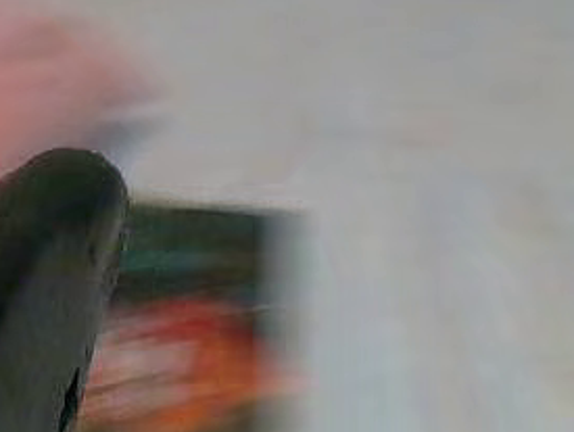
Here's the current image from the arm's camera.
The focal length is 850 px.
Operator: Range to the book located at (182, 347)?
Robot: Maybe 399 mm.
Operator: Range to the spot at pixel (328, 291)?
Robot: Maybe 464 mm.
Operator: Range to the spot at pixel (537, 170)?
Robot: Maybe 604 mm.
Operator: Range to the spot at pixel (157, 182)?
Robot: Maybe 550 mm.
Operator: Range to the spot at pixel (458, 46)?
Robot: Maybe 805 mm.
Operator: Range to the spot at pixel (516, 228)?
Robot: Maybe 535 mm.
